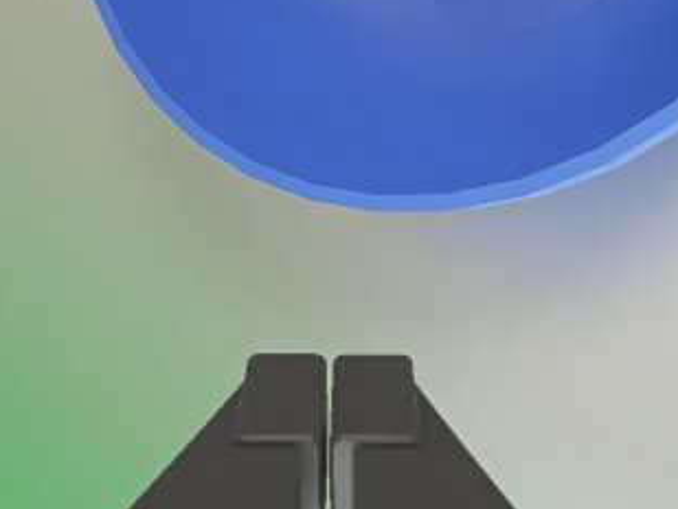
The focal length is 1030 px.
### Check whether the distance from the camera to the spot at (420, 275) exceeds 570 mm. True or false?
False

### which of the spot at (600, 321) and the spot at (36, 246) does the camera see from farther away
spot at (36, 246)

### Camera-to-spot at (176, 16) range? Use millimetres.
231

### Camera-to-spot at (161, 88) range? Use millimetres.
207

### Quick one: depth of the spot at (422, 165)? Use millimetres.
218

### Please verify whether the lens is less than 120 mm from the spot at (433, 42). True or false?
False

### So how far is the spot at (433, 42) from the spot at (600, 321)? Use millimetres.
78

